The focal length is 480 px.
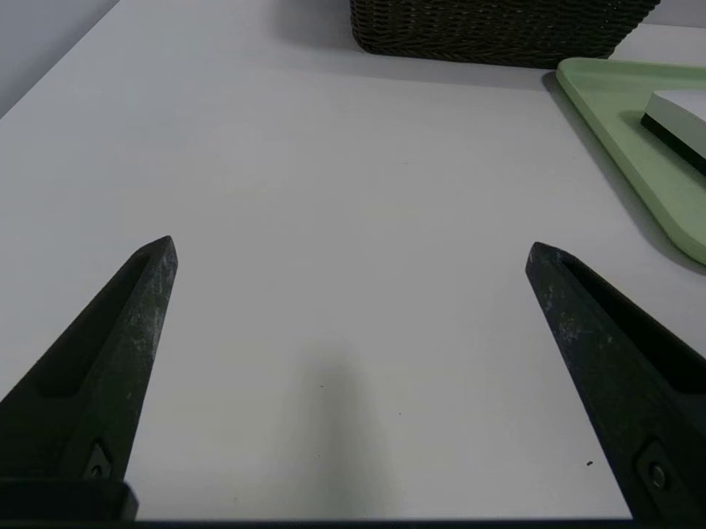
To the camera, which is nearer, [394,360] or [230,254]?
[394,360]

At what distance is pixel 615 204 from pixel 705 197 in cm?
6.3

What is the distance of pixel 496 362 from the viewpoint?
0.214m

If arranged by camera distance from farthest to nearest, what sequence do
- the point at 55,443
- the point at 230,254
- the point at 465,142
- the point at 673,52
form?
1. the point at 673,52
2. the point at 465,142
3. the point at 230,254
4. the point at 55,443

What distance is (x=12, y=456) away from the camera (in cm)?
6.0

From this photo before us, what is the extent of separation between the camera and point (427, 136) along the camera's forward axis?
347mm

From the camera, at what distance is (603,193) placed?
31.9 cm

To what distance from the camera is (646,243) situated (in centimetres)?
28.8

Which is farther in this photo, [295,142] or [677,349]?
[295,142]

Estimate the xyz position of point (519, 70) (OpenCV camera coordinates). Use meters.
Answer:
(0.153, -0.180, 0.452)

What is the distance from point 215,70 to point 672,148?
0.357 metres

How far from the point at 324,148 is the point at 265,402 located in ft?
0.623

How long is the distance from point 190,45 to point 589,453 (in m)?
0.428

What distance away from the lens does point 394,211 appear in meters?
0.281

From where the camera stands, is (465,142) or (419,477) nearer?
(419,477)

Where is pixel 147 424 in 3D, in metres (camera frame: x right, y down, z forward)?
(-0.078, 0.061, 0.173)

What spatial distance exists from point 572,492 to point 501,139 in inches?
9.86

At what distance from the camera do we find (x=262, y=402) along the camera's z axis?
0.608 ft

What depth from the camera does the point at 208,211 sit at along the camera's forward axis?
10.34 inches

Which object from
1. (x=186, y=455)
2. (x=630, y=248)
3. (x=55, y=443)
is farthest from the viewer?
(x=630, y=248)

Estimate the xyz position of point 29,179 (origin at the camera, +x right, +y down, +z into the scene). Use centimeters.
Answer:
(-19.2, -5.0, 26.4)

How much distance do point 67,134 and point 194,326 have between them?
189 mm

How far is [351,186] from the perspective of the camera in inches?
11.57
